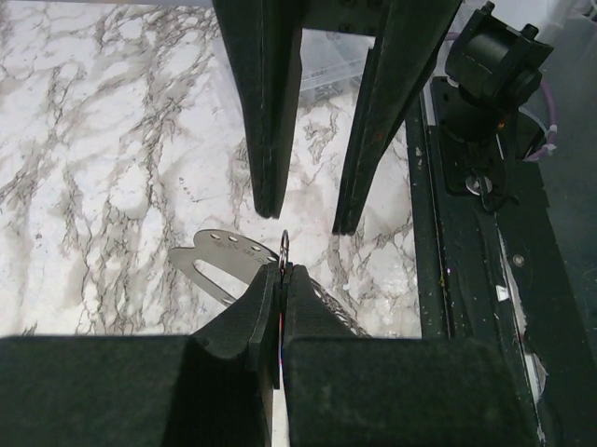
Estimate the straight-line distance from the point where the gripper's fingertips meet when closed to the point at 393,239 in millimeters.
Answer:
270

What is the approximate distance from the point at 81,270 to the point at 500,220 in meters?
0.458

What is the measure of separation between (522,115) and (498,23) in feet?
0.619

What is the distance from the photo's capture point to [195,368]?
0.136 ft

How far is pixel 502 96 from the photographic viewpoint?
362 millimetres

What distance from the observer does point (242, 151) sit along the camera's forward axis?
461mm

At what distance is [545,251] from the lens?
385 mm

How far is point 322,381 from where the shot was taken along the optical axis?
1.23 inches

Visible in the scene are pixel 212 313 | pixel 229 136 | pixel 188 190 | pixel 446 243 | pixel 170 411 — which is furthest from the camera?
pixel 229 136

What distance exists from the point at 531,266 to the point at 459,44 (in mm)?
240

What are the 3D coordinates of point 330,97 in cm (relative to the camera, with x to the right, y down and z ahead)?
(4.0, -18.2, 50.7)

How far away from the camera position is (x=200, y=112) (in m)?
0.496

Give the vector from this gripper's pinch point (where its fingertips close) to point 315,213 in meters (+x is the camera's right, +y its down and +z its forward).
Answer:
(0.023, -0.035, 0.266)

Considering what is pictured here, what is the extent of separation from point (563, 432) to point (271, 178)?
350mm

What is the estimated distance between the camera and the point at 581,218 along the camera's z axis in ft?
1.328

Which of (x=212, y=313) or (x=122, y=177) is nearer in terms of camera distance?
(x=212, y=313)

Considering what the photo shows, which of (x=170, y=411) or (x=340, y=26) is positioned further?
(x=340, y=26)

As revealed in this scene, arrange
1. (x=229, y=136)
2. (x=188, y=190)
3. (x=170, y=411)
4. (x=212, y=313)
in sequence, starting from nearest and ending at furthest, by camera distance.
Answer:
(x=170, y=411) < (x=212, y=313) < (x=188, y=190) < (x=229, y=136)

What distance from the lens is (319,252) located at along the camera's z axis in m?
0.391

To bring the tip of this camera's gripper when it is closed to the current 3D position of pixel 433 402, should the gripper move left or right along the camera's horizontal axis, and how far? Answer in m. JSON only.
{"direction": "right", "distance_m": 0.018}

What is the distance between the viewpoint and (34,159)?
0.459 metres

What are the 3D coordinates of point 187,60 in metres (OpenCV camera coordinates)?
(-0.173, -0.256, 0.552)

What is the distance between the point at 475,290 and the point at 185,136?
390 mm

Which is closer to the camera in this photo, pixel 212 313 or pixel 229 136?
pixel 212 313

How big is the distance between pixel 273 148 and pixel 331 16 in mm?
62

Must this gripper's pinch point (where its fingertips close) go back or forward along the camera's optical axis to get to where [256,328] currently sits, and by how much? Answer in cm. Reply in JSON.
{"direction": "back", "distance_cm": 6.6}

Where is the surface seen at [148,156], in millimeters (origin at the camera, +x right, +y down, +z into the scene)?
(-193, -90, 459)
